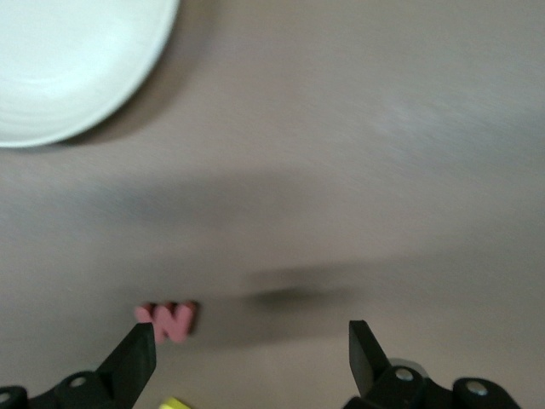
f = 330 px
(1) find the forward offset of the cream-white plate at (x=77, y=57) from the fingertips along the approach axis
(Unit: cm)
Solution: about 4.9 centimeters
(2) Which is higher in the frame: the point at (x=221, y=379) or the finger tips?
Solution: the finger tips
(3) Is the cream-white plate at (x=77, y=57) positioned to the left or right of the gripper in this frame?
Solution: left
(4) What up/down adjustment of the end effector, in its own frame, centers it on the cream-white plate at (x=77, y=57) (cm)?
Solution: up: 14.4 centimeters
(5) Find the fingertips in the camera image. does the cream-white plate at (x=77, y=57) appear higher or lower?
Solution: higher
